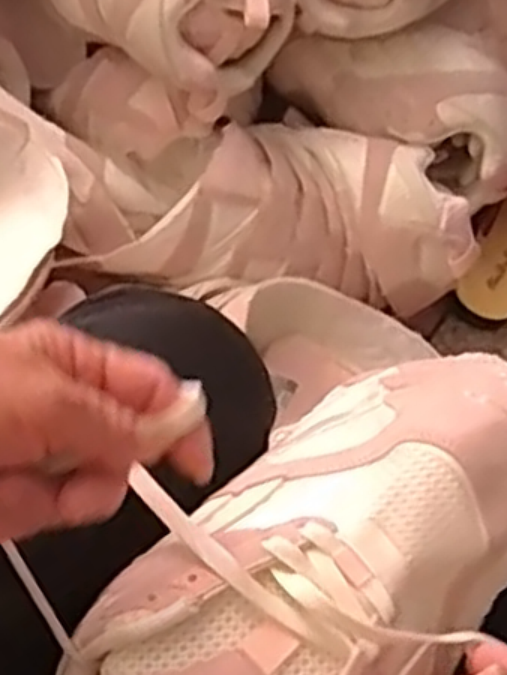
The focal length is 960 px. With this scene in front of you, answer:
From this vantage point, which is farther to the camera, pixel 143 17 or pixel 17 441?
pixel 143 17

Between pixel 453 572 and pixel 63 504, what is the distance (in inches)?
6.44

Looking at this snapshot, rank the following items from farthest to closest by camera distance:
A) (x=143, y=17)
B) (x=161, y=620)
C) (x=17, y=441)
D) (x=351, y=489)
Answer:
(x=143, y=17) > (x=351, y=489) > (x=161, y=620) > (x=17, y=441)

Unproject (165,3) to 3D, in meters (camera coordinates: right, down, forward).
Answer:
(-0.060, -0.227, 0.683)

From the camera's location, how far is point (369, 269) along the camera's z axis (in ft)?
2.446

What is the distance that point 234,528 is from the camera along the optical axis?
387 millimetres

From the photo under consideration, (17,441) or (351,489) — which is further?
(351,489)

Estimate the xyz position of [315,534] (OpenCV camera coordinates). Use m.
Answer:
(0.025, 0.080, 0.378)

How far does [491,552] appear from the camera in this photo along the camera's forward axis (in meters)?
0.386

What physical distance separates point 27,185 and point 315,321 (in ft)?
0.748

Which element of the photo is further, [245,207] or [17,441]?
[245,207]

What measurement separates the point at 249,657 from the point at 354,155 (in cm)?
48.0

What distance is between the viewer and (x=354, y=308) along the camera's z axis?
0.715m

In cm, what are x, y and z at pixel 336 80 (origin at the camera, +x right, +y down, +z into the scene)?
(7.1, -21.6, 83.8)

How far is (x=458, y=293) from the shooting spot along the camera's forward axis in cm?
80.8

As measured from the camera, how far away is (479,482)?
0.380m

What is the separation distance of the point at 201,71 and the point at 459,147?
9.23 inches

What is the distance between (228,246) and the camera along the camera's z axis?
2.355 feet

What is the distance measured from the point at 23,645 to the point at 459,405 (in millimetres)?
205

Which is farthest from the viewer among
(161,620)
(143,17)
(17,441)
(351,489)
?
(143,17)

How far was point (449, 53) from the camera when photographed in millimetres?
769

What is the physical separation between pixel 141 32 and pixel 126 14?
0.053ft

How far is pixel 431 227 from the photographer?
0.727 meters
